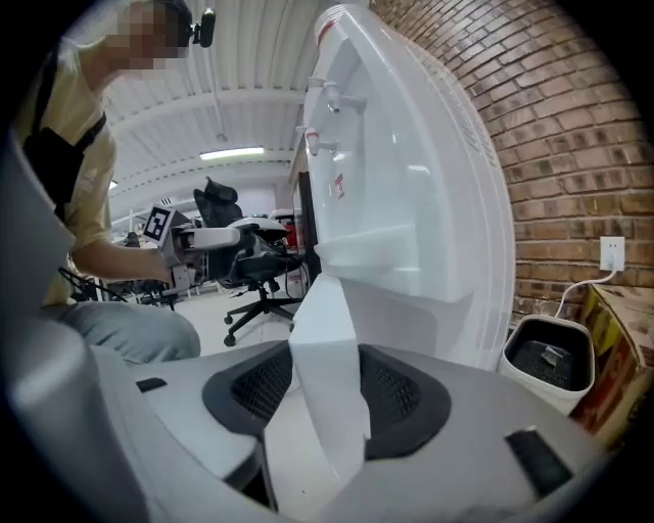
Operator: So how far away from us is point [277, 269] in this picture? [cm] Digits only.
Robot: 78.7
Operator: the depth at point [184, 276]? [cm] Digits only.
Robot: 20.1
Operator: how far away is point [216, 178] from the camera in this shot
[cm] Digits only.
Robot: 288.6
Operator: Please compute the straight-line distance between point [184, 276] and point [241, 165]. [cm] Digits only.
Robot: 412.0
Operator: Is the distance from the camera to point [294, 298] smaller than the distance from the camera to point [282, 182]?
Robot: Yes.
